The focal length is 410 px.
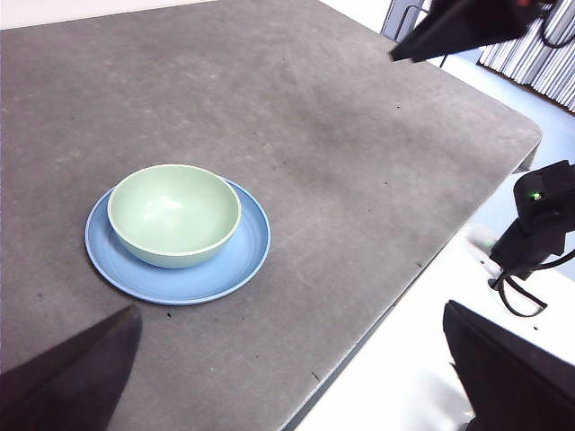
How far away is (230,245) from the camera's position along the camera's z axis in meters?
0.484

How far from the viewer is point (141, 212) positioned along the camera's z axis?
478 millimetres

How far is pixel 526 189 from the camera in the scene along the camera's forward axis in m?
0.497

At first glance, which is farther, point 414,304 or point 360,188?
point 360,188

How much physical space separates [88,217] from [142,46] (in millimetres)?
468

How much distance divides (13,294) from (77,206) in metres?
0.127

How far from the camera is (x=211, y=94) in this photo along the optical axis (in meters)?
0.715

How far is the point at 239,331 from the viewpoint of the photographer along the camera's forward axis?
16.53 inches

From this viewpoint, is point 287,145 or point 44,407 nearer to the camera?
point 44,407

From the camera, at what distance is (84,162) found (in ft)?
1.757

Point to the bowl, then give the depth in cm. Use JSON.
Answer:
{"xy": [172, 215], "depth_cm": 50.6}

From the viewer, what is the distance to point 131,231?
46.1 cm

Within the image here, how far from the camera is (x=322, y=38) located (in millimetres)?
997

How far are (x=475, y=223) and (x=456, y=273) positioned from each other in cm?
12.5

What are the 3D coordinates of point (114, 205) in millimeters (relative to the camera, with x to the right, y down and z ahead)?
(-192, -12, 437)

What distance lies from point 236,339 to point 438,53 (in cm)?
32.5

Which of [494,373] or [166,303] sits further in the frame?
[166,303]

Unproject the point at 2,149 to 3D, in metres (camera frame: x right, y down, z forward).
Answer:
(-0.371, -0.085, 0.519)
